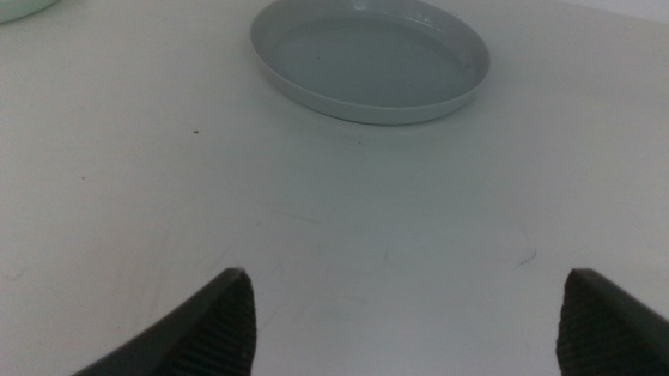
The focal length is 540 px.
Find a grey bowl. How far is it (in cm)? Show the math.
Pixel: (368, 54)
Edges: (254, 45), (488, 68)
Span in the image = sqrt((488 - 254)**2 + (68 - 45)**2) = 235 px
True span ~ 17.9 cm
Distance = focal length * true span / span in the image = 540 * 17.9 / 235 = 41.1 cm
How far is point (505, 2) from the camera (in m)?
0.566
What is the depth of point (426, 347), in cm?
23.9
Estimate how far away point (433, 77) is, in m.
0.422
